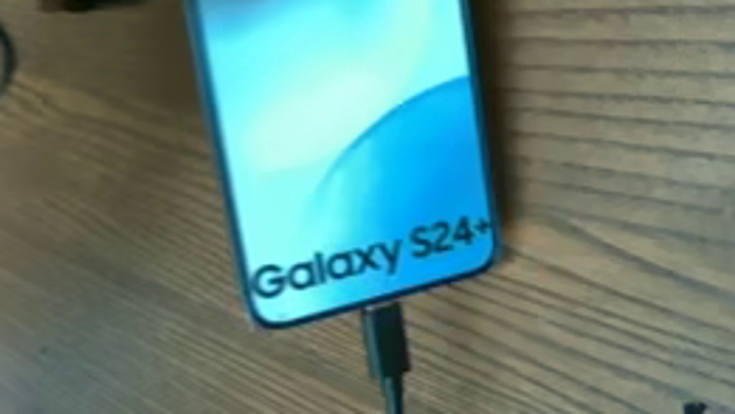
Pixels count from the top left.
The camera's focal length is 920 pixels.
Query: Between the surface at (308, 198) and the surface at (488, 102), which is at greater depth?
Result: the surface at (488, 102)
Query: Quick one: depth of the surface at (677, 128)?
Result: 24.5 centimeters
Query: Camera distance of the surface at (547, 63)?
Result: 26.7 centimeters
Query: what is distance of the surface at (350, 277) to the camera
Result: 25.0 centimeters
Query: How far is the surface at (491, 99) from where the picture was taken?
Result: 27.9 centimeters
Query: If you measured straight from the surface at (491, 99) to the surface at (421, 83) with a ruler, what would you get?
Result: 4.0 centimeters
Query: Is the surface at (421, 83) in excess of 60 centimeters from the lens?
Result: no
